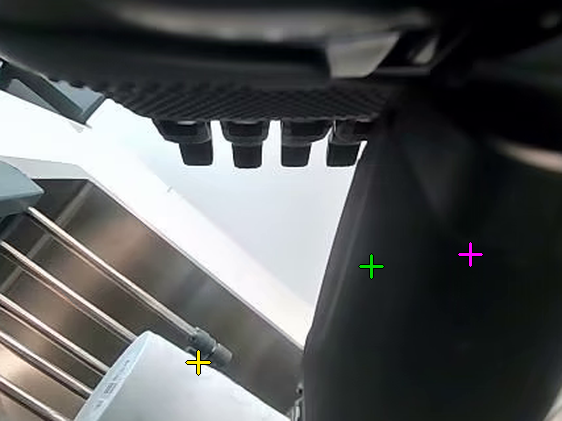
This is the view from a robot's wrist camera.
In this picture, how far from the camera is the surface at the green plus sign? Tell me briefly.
About 2.3 in from the camera.
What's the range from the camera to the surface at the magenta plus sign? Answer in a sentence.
I'd estimate 2.0 in.
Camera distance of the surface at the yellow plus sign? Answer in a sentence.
I'd say 8.1 in.
